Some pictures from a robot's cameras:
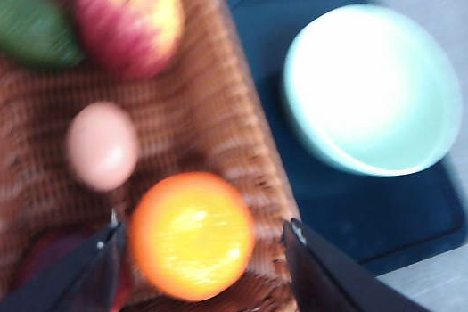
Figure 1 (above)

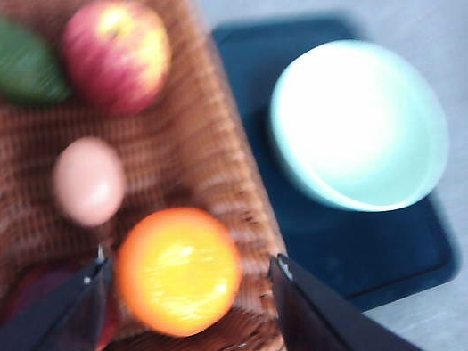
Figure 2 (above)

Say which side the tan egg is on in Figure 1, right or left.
left
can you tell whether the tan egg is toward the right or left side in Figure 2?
left
